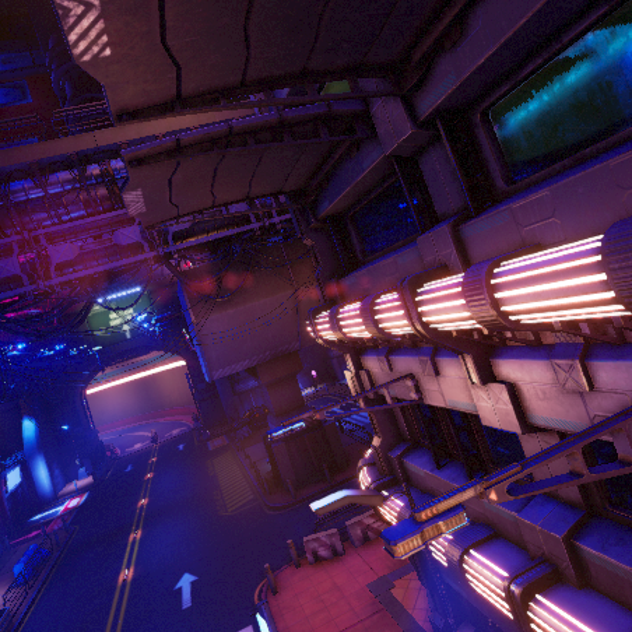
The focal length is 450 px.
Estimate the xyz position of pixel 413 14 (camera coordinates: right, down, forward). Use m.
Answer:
(1.14, -3.60, 5.23)

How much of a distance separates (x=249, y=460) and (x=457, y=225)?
29341 mm

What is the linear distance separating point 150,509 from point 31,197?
23314mm

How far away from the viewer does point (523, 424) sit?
22.4ft

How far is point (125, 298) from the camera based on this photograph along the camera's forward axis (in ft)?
167

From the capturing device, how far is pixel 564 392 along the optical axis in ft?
19.7

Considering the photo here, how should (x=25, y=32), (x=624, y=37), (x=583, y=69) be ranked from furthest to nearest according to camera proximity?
(x=25, y=32) > (x=583, y=69) > (x=624, y=37)

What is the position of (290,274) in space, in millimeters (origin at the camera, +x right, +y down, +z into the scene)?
(-1535, -2333, 24407)

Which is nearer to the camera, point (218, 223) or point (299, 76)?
point (299, 76)

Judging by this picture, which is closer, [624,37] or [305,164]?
[624,37]

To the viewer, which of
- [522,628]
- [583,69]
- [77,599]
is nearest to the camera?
[583,69]

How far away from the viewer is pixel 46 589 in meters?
24.0

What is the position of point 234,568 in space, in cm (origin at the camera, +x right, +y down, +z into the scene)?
(-374, 1110, 2033)

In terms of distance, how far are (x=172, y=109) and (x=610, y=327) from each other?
227 inches

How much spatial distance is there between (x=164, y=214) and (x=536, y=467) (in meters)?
8.33

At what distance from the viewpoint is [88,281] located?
18747 mm

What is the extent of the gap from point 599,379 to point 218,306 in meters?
19.6

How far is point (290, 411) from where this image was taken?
90.9ft

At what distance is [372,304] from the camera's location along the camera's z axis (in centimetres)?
824

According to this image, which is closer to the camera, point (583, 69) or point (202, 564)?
point (583, 69)

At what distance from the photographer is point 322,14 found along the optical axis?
15.7 feet

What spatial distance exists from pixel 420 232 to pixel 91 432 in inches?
2094

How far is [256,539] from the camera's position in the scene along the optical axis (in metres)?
22.4
